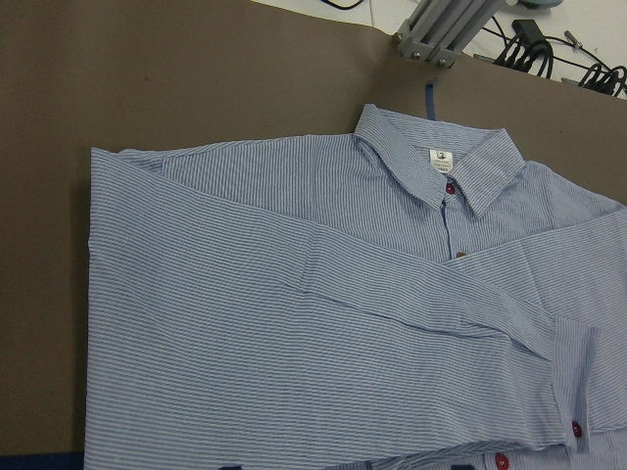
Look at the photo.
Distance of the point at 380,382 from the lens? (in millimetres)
It's 341 mm away.

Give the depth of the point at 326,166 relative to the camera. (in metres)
0.401 m from the camera.

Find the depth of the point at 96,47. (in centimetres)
It's roughly 36.9 cm from the lens.

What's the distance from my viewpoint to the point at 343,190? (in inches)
Close to 15.7 in.

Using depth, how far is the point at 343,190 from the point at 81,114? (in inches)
~8.5 in

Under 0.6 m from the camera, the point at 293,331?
yes

